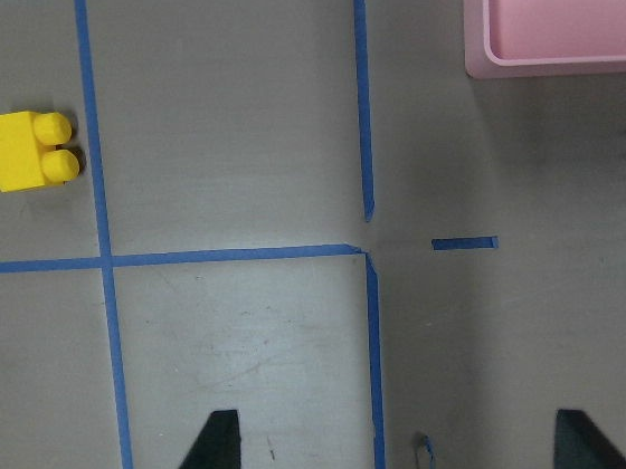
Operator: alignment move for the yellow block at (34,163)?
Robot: 11.2 inches to the left / 3.4 inches up.
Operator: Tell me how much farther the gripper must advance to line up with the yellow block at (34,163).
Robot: 11.1 inches.
